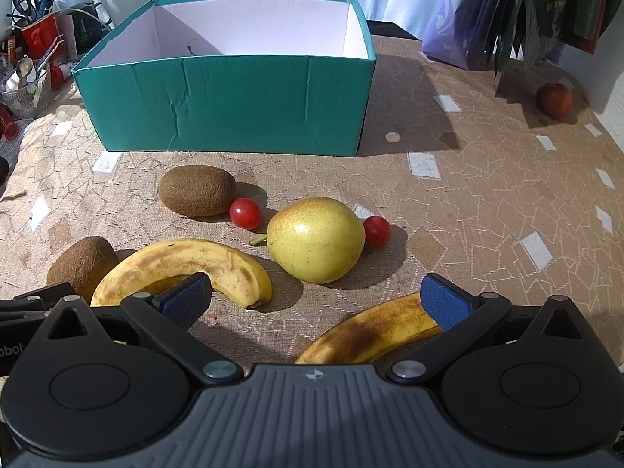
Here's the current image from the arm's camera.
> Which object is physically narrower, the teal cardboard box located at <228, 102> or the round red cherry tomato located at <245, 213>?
round red cherry tomato
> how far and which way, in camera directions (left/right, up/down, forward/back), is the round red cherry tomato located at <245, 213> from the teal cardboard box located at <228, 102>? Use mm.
21 right, 97 down, 17 back
